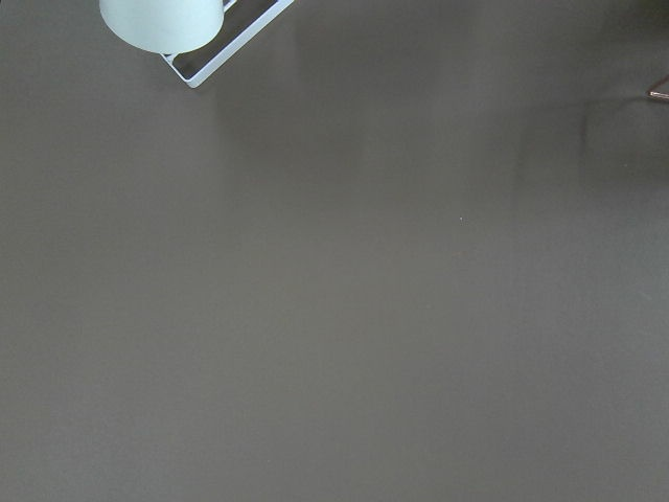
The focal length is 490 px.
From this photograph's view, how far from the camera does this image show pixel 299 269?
1.264 feet

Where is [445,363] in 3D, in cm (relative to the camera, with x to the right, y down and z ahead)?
(8.6, 8.5, 37.7)

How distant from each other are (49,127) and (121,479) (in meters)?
0.293

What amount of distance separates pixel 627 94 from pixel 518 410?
25.8 cm

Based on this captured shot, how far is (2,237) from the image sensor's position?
0.400m

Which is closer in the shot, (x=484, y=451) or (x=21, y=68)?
(x=484, y=451)

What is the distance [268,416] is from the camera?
1.258ft

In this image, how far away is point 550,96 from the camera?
37.8cm

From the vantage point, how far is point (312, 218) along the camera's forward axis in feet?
1.266

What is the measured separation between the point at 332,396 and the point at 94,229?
235mm

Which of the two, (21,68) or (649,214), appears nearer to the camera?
(649,214)

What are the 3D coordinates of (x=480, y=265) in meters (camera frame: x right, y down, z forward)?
(0.113, 0.009, 0.378)

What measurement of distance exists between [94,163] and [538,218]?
0.358m

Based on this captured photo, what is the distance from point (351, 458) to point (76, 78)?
379mm

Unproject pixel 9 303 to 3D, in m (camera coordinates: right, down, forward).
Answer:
(-0.267, 0.041, 0.398)

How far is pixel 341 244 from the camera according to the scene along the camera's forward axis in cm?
38.4

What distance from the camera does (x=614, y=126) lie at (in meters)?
0.375

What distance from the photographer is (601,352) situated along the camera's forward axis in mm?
372

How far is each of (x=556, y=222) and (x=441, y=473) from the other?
21.3 cm

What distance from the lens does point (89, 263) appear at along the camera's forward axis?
0.395m
